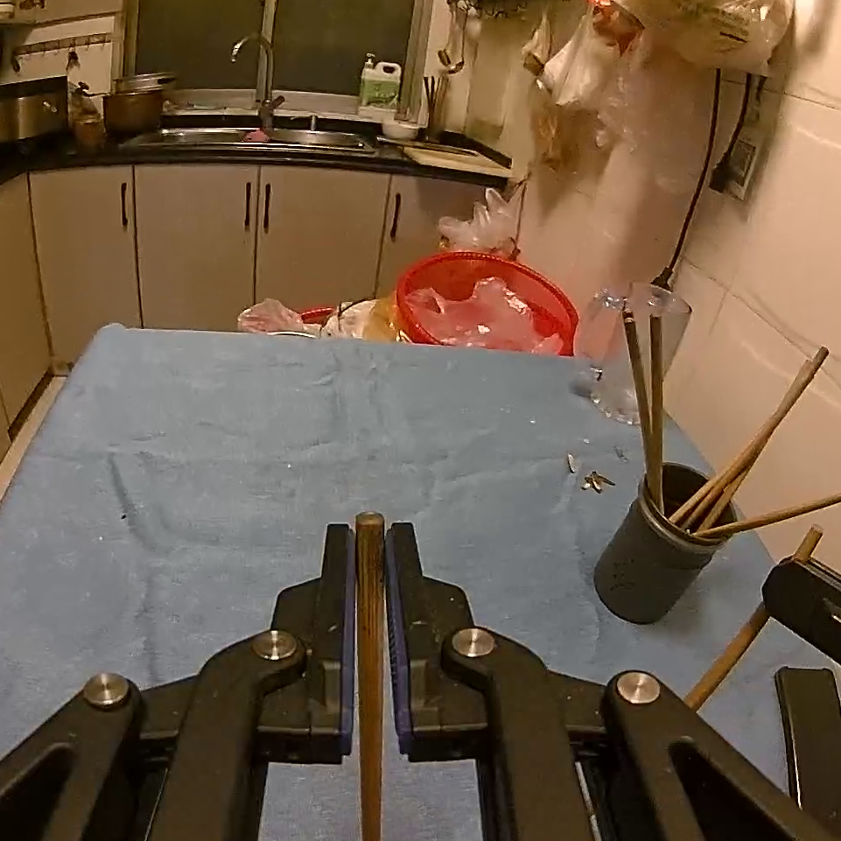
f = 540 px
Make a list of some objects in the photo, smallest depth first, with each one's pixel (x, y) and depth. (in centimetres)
1. dark gray cup: [649, 562], 32.0 cm
2. clear glass pitcher: [627, 398], 56.4 cm
3. red plastic basket: [454, 276], 101.3 cm
4. white plastic bag: [493, 226], 123.7 cm
5. metal cooking pot: [135, 105], 148.8 cm
6. metal faucet: [267, 103], 160.3 cm

